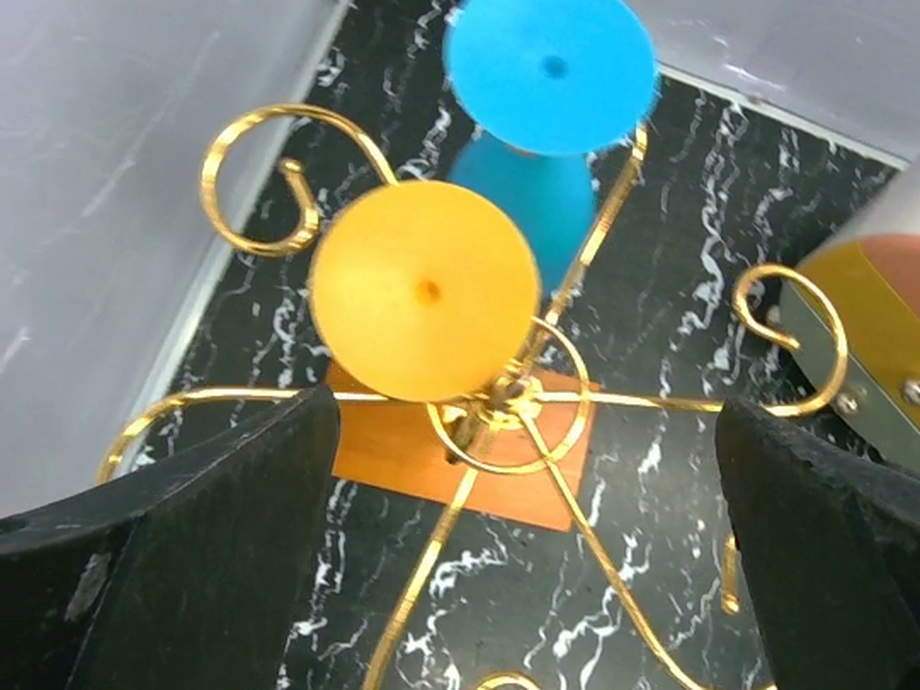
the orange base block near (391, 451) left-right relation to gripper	Left
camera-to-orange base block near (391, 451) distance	50.6 cm
